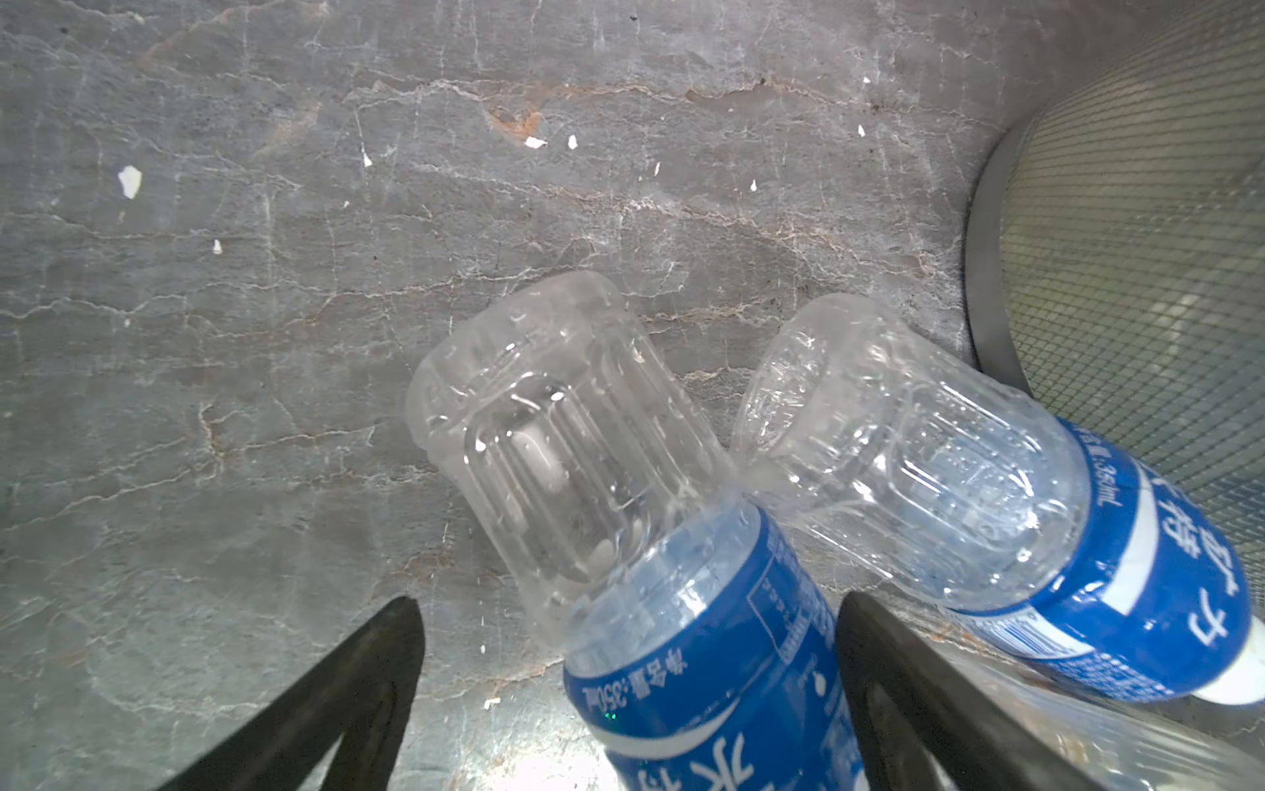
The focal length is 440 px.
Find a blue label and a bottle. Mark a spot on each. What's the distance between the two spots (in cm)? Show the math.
Blue label: at (722, 712), depth ≈ 8.4 cm
Bottle: at (893, 454), depth ≈ 10.2 cm
Offset in the image plane ≈ 6.1 cm
Depth offset = 10.2 - 8.4 = 1.8 cm
Total distance = √(offset in the image plane² + depth offset²) = √(6.1² + 1.8²) = 6.4 cm
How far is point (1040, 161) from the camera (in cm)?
16.5
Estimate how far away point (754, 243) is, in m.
0.173
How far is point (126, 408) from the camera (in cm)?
13.3
